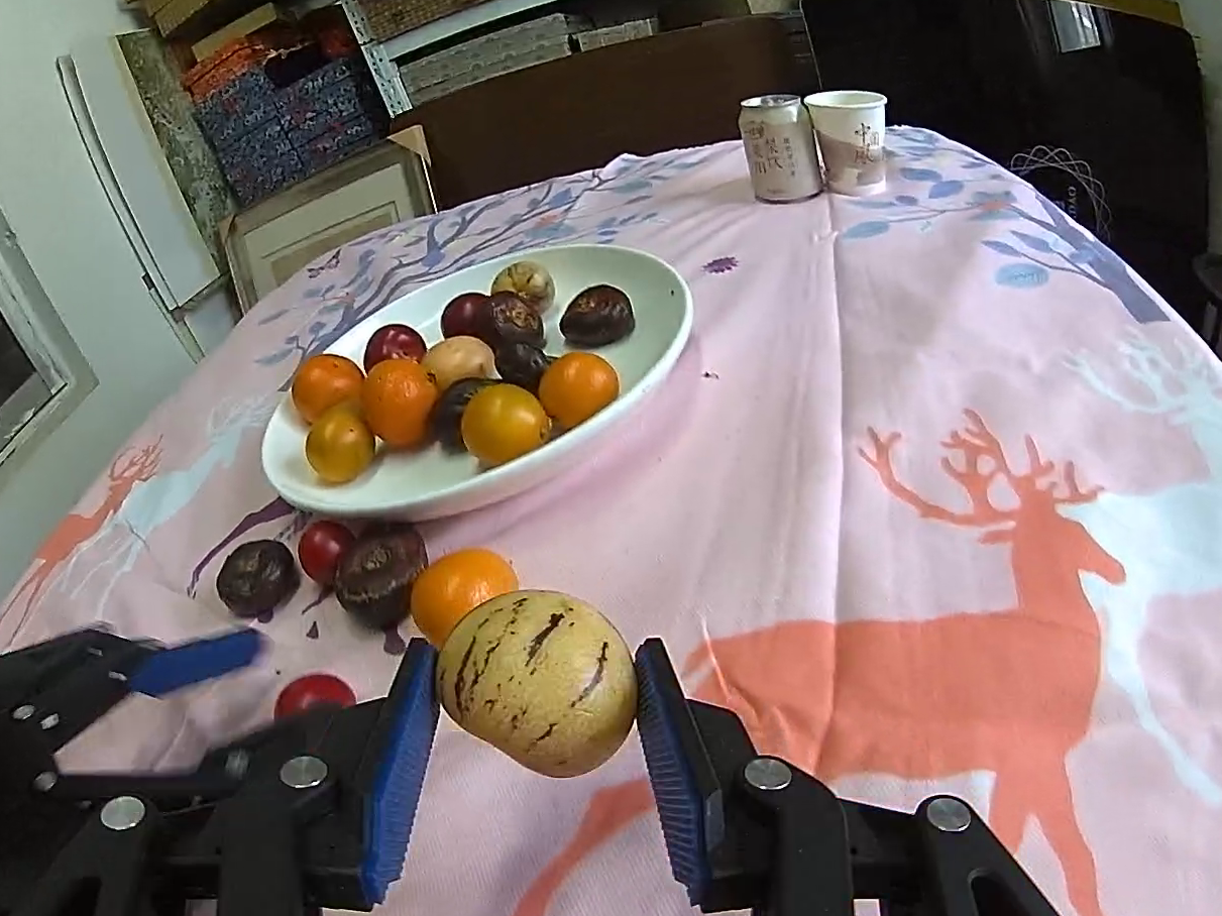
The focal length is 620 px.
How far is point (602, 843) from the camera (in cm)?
15.3
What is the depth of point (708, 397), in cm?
29.5
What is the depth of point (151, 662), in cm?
19.8
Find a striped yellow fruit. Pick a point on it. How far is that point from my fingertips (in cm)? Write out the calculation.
Where the fingertips would meet: pixel (544, 670), depth: about 12.9 cm
Striped yellow fruit: pixel (537, 684), depth: about 10.6 cm
Forward = object depth - fingertip depth = 10.6 - 12.9 = -2.3 cm
Right of the fingertips: about -0.2 cm
Down from the fingertips: about -0.4 cm
Distance = sqrt(forward^2 + right^2 + down^2) = sqrt((-2.3)^2 + (-0.2)^2 + (-0.4)^2) = 2.3 cm
